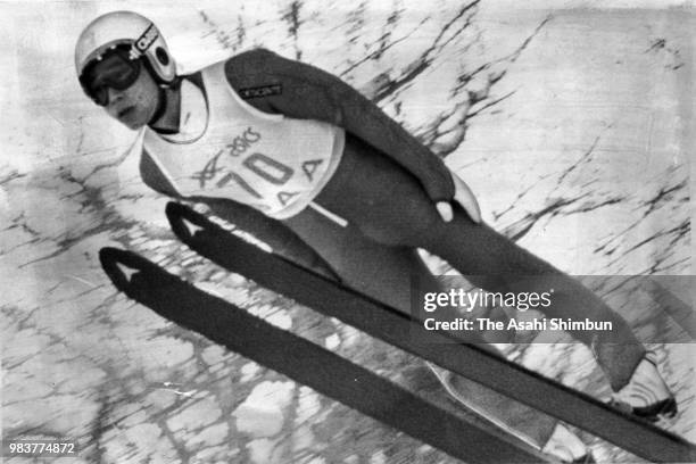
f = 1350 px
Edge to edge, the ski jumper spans 0.40 meters.
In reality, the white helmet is 0.22 meters wide.
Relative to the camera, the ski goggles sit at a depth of 3.55 meters.
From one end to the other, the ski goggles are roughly 0.17 meters.
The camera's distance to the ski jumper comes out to 3.58 meters.
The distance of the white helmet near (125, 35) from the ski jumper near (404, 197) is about 0.85 meters.
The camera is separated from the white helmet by 3.55 meters.
